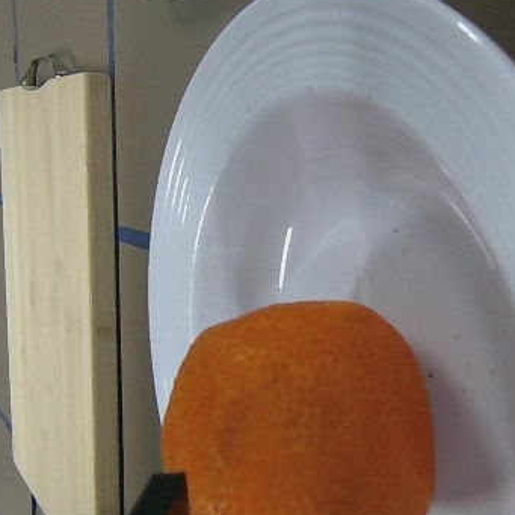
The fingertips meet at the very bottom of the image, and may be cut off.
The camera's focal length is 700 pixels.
Tool tip up/down in camera frame to the orange located at (299, 437):
up
Tool tip up/down in camera frame to the white round plate located at (363, 153):
up
the orange located at (299, 437) L/R of the fingertips:
left
distance from camera to the white round plate located at (363, 153) (centimetres):
19
